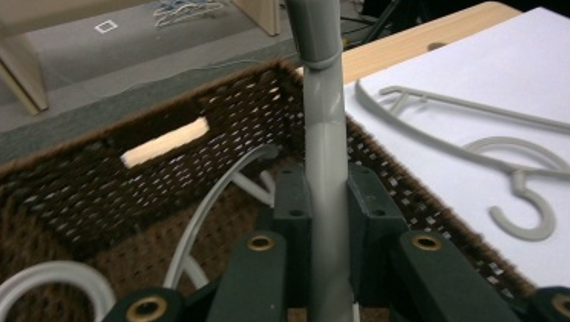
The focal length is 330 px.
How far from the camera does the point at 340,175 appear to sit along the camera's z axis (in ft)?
0.341

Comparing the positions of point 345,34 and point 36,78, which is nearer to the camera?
point 36,78

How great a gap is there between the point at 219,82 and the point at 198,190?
0.127 meters

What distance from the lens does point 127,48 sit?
1.758 meters

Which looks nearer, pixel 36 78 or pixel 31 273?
pixel 31 273

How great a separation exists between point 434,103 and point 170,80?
137.6 centimetres

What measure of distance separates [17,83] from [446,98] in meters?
1.561

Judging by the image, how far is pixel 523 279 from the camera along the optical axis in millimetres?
181

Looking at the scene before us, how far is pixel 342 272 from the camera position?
0.090 m

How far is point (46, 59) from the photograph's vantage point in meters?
1.707

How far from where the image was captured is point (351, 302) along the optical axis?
3.50 inches

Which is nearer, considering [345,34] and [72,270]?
[72,270]

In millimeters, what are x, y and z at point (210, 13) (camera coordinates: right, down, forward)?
(-439, -876, 1985)

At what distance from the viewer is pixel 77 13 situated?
1295mm

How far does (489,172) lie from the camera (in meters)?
0.376

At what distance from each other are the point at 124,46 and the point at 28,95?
1.815ft

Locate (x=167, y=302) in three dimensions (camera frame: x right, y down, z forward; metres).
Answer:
(-0.021, 0.026, 0.061)
